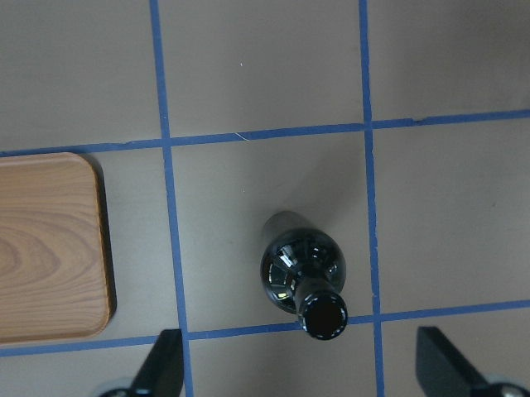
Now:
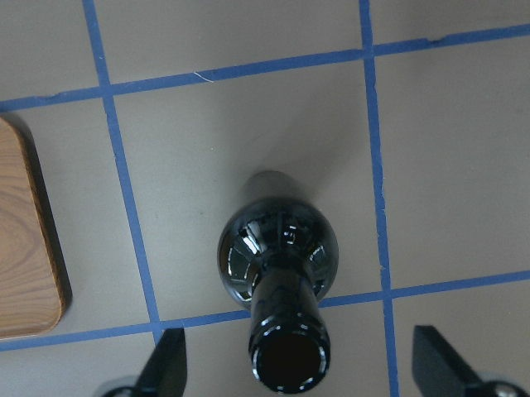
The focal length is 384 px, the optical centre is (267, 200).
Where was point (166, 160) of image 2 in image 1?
[206, 198]
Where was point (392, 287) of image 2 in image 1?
[381, 312]
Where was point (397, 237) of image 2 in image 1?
[387, 271]
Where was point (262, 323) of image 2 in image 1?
[305, 299]
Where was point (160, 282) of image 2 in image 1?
[192, 298]
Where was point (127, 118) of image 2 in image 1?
[180, 164]
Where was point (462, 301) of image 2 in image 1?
[439, 327]
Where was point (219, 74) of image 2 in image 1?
[253, 135]
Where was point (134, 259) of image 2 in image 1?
[173, 277]
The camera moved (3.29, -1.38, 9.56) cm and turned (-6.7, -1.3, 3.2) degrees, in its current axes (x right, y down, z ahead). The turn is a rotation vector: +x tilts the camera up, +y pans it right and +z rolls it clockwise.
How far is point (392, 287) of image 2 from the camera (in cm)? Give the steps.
Match in image 1: (381, 312)
Lens distortion: small
With the camera's turn undone = (381, 312) rotated by (6.7, 1.3, -3.2) degrees = (392, 259)
Disparity in y = 259 - 287 = -28 px
Pixels from centre = 259 - 200 = 59 px
Depth = (focal length × move down - pixels from centre × move ahead) / disparity = (384 × (-1.38) - 59 × 9.56) / (-28) = (-529.92 - 564.04) / (-28) = -1093.96 / (-28) = 39.1 cm
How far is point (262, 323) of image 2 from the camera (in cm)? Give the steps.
Match in image 1: (305, 299)
Lens distortion: small
With the camera's turn undone = (305, 299) rotated by (6.7, 1.3, -3.2) degrees = (317, 250)
Disparity in y = 250 - 323 = -73 px
Pixels from centre = 250 - 200 = 50 px
Depth = (focal length × move down - pixels from centre × move ahead) / disparity = (384 × (-1.38) - 50 × 9.56) / (-73) = (-529.92 - 478) / (-73) = -1007.92 / (-73) = 13.8 cm
